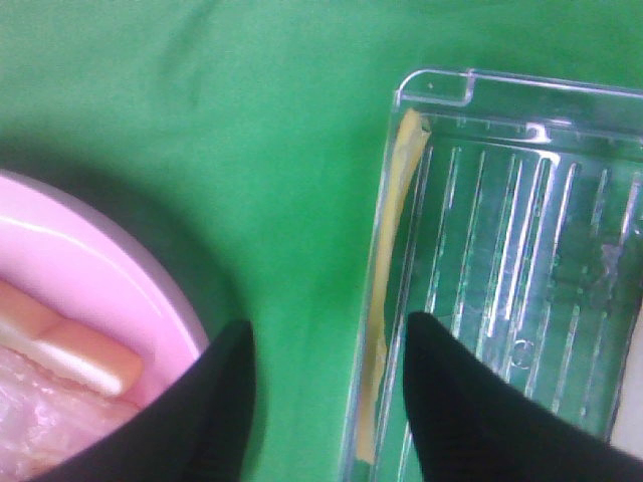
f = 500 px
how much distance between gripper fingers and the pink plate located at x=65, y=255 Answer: about 5.1 in
